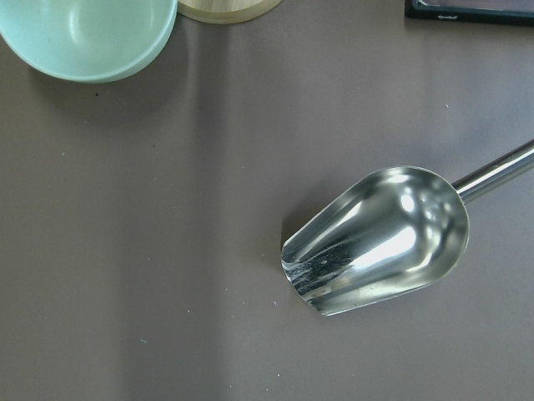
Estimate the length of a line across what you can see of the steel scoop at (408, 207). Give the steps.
Real size ≈ 9.4 cm
Edge pixels: (395, 167), (434, 281)
Apparent size = √((434 − 395)² + (281 − 167)²) = 120 px
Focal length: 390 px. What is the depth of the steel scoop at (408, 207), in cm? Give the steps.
Distance from the camera = focal length × real size / apparent size = 390 × 9.4 / 120 = 30.6 cm
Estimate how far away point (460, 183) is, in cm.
29.0
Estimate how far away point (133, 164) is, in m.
0.331
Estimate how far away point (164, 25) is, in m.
0.274
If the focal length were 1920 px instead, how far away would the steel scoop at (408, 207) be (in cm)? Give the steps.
Distance from the camera = focal length × real size / apparent size = 1920 × 9.4 / 120 = 150.4 cm
